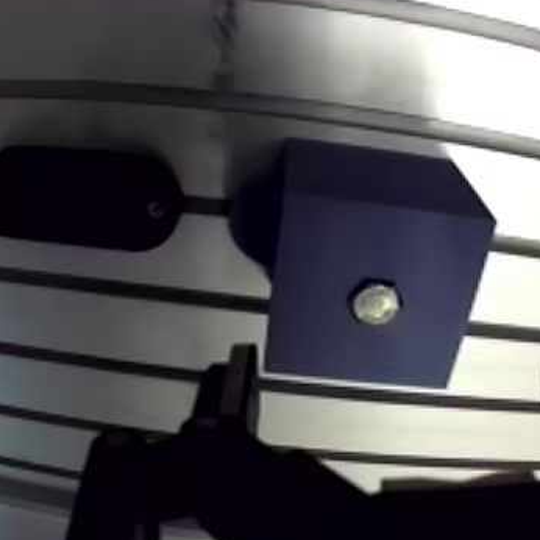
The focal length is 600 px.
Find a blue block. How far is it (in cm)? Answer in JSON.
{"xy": [389, 222], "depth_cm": 20.1}
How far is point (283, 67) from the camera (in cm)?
24.1
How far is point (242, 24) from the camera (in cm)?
23.1
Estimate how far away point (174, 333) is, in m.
0.308
